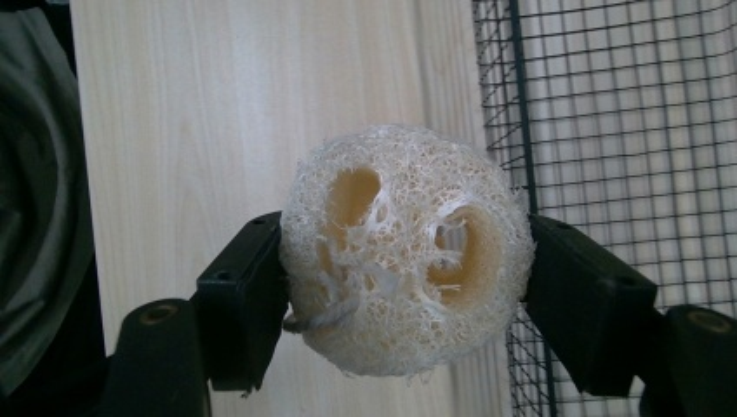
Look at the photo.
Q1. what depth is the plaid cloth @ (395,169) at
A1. I don't see a plaid cloth.

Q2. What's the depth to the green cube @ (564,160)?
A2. This photo doesn't show any green cube.

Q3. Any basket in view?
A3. Yes.

